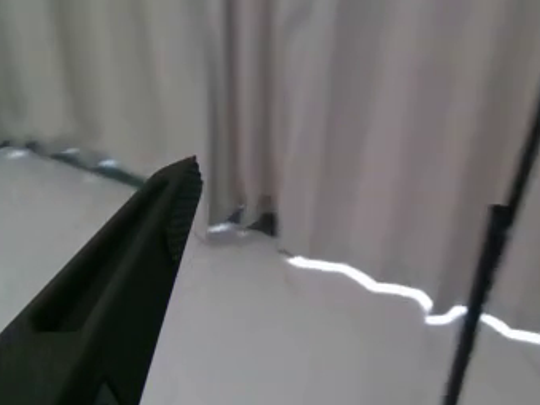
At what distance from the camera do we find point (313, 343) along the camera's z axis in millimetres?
1446

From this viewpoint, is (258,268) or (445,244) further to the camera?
(258,268)

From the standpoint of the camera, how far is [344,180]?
1.62 meters

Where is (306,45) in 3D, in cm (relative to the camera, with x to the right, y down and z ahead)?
(10.7, -44.6, 145.9)

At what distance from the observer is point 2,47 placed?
2166 millimetres

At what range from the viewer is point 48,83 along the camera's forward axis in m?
2.12

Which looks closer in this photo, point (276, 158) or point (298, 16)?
point (298, 16)

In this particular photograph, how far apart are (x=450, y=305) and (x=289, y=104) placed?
802mm

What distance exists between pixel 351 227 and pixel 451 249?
34.7 cm

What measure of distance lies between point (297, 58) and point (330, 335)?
80.8 cm

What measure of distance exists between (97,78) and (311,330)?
48.74 inches

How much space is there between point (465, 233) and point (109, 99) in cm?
138.6

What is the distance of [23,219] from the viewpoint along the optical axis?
1919 mm

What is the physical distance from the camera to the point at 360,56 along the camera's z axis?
1.42 metres

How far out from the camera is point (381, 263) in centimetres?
166.5

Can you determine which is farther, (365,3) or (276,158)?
(276,158)

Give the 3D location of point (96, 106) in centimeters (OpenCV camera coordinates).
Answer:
(-65.2, -37.0, 209.4)

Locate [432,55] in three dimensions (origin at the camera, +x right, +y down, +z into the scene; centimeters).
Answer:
(43.4, -39.3, 131.6)

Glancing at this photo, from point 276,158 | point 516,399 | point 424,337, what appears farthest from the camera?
point 276,158

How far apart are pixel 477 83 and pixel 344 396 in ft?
2.87

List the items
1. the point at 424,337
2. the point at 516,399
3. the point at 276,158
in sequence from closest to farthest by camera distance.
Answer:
the point at 516,399 < the point at 424,337 < the point at 276,158

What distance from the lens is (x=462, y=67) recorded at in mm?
1287

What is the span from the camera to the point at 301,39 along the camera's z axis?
1469mm
